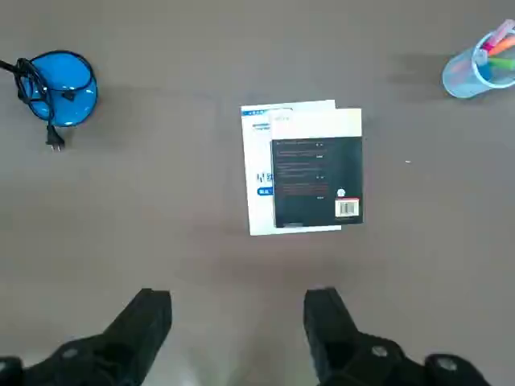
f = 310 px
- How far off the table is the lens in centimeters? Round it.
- 62 centimetres
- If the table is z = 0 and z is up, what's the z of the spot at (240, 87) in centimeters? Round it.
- 0 centimetres
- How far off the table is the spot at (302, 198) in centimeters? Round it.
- 5 centimetres
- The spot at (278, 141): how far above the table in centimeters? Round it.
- 5 centimetres
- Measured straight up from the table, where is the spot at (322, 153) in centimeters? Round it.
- 5 centimetres
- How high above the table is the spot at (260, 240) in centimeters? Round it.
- 0 centimetres
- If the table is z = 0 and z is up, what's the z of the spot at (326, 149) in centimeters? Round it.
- 5 centimetres
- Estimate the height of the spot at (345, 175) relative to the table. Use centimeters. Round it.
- 5 centimetres
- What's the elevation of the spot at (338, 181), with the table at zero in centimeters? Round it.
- 5 centimetres
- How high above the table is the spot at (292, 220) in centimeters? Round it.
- 5 centimetres
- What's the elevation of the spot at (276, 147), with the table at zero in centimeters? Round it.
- 5 centimetres
